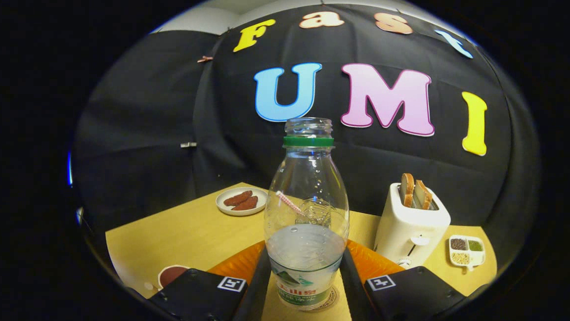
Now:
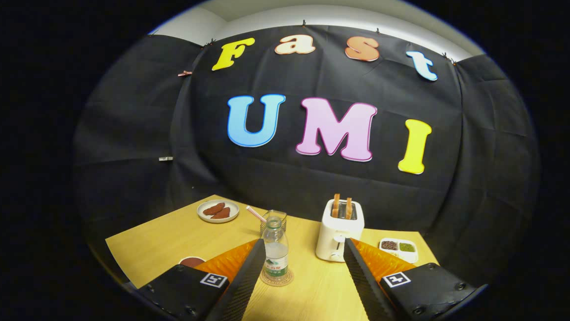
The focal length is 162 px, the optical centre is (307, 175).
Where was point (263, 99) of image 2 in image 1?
[295, 68]
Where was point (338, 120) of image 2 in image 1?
[389, 87]
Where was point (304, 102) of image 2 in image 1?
[345, 68]
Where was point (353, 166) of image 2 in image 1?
[412, 143]
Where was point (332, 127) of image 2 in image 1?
[384, 94]
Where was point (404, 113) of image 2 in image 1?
[457, 84]
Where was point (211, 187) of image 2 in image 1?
[239, 174]
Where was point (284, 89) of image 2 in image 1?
[318, 58]
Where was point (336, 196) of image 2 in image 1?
[406, 176]
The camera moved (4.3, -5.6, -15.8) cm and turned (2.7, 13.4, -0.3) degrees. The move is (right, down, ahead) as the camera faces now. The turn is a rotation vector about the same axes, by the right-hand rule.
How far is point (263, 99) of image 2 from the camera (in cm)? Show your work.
In image 1: (295, 68)
Lens distortion: too large to triangulate
Depth ≈ 69.3 cm
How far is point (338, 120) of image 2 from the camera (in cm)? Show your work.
In image 1: (389, 87)
Lens distortion: too large to triangulate
Depth ≈ 65.9 cm
